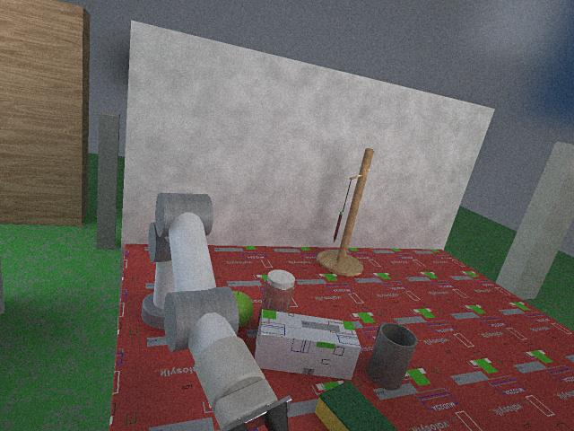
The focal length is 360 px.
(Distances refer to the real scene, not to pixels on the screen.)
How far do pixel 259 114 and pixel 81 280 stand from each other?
5.049 feet

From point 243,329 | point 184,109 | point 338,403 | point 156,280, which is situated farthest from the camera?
point 184,109

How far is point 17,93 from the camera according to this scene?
2141mm

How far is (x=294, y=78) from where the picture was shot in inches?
39.89

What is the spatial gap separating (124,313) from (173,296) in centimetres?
34.0

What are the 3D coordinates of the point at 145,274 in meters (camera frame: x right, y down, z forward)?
(-0.350, 0.146, 0.891)

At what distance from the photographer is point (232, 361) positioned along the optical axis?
40.7 cm

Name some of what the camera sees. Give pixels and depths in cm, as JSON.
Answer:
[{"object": "mug", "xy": [391, 356], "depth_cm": 65.7}, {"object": "box", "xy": [307, 345], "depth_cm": 65.3}]

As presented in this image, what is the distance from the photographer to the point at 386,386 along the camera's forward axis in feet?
2.219

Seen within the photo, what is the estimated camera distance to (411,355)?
66.1 centimetres

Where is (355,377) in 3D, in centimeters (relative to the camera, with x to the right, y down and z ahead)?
(13.2, 31.2, 69.3)

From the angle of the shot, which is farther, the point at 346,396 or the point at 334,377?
the point at 334,377

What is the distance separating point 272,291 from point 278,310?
1.71 inches

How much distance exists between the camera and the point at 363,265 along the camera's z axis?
1191 mm

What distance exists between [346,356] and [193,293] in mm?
334

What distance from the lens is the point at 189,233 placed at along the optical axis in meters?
0.573

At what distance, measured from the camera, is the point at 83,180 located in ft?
8.323
